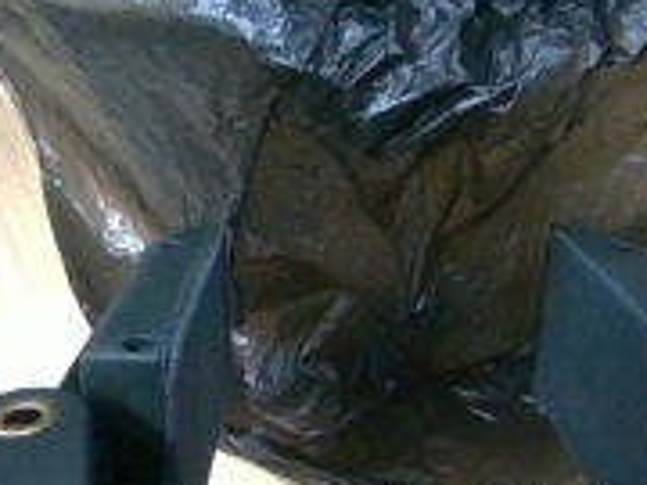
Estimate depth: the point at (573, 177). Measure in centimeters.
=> 8.6 cm
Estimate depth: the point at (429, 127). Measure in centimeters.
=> 8.5 cm
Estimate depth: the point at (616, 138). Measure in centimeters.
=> 9.3 cm
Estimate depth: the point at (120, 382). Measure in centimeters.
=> 6.9 cm
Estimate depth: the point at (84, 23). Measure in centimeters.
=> 9.5 cm
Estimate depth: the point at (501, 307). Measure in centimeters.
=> 9.5 cm
